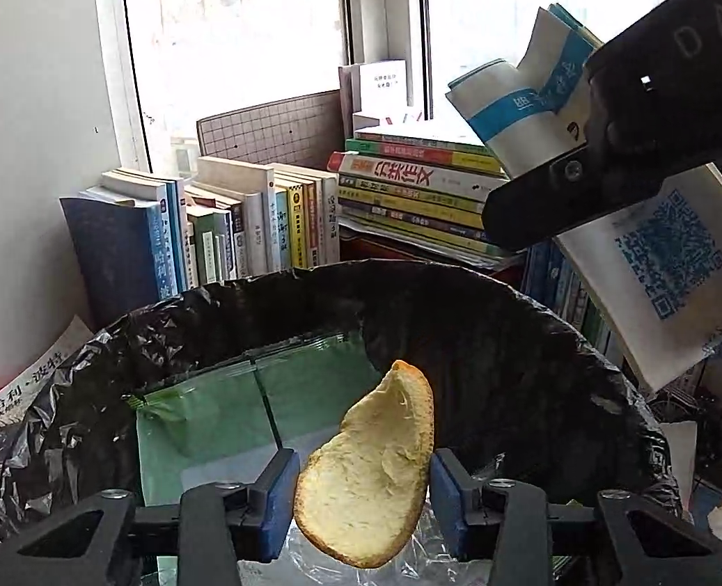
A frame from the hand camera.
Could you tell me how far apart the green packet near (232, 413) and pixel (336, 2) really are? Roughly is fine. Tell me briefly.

Somewhere around 706 mm.

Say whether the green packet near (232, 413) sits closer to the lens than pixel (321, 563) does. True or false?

False

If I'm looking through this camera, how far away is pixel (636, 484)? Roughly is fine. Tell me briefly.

Roughly 159 mm from the viewpoint.

